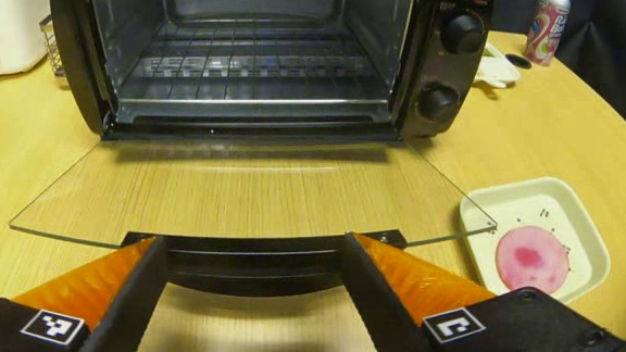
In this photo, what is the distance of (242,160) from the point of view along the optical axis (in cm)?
28.1

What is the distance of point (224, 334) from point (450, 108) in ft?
0.78

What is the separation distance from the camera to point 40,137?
0.862 ft

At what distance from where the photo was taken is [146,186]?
0.819 ft

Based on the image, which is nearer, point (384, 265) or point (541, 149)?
point (384, 265)

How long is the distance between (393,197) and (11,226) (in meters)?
0.30

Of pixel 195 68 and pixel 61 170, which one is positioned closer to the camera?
pixel 61 170

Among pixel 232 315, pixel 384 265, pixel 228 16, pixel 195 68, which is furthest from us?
pixel 228 16

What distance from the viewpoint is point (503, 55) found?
16.95 inches

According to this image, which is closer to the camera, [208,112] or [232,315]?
[232,315]

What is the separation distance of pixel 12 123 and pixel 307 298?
13.75 inches

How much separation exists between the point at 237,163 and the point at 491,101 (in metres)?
0.31

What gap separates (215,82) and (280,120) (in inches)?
3.34

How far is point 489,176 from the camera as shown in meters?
0.29

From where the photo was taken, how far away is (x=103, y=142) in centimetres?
27.3

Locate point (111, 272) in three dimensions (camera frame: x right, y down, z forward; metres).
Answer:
(-0.072, 0.045, 0.111)

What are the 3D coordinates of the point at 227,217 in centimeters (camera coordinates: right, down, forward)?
(-5.9, 3.5, 24.1)

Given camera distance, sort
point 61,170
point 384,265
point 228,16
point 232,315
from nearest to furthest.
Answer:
point 384,265 → point 232,315 → point 61,170 → point 228,16

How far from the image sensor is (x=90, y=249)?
0.666 feet

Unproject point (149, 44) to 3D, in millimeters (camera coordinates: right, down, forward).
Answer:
(-172, -154, 312)

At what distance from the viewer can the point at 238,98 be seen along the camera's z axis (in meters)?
0.28

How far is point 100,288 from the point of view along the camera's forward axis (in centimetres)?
9.9

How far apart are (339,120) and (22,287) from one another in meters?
0.28
